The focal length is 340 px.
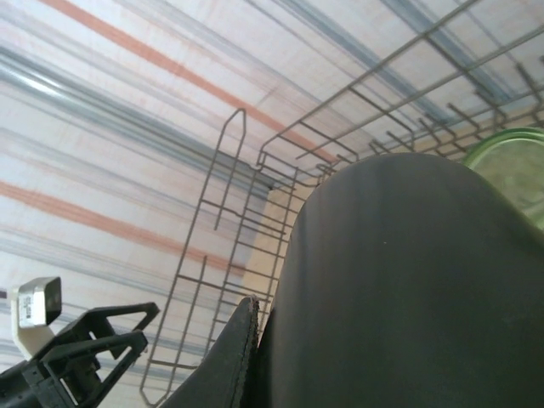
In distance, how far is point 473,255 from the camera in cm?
6.4

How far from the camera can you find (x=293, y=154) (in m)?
0.767

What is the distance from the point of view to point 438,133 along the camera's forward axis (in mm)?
486

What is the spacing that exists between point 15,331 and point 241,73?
451mm

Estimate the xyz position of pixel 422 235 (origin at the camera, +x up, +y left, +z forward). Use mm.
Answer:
(-7, -32, 71)

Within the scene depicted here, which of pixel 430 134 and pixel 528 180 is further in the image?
pixel 430 134

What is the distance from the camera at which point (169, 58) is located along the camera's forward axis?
0.567m

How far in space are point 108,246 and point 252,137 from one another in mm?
426

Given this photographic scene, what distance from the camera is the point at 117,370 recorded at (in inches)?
12.07

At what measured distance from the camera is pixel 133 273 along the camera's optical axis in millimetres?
809

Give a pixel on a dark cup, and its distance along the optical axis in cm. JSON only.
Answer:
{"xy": [408, 289], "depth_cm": 6.0}

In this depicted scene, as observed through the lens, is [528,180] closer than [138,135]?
Yes

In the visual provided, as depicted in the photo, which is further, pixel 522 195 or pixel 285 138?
pixel 285 138

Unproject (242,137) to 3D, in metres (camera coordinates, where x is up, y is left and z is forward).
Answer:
(0.144, 0.061, 0.744)

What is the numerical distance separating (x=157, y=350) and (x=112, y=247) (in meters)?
0.275

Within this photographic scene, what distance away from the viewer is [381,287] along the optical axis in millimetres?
62

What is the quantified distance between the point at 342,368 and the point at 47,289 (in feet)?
1.166

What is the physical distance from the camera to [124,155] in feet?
2.705
